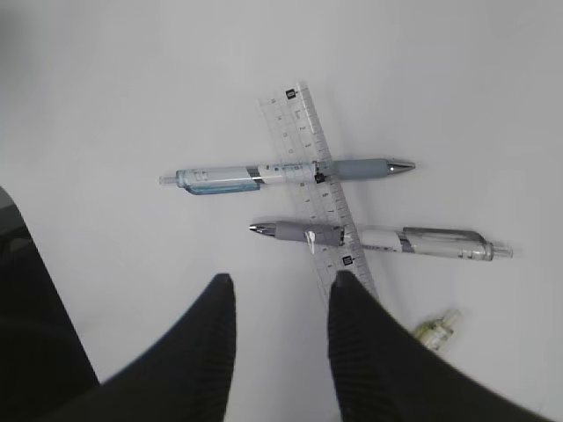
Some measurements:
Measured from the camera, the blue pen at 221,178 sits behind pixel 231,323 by 148 millimeters.
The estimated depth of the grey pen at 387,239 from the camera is 254 millimeters.
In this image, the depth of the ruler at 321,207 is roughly 255 millimeters.
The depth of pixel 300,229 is 254 millimeters.
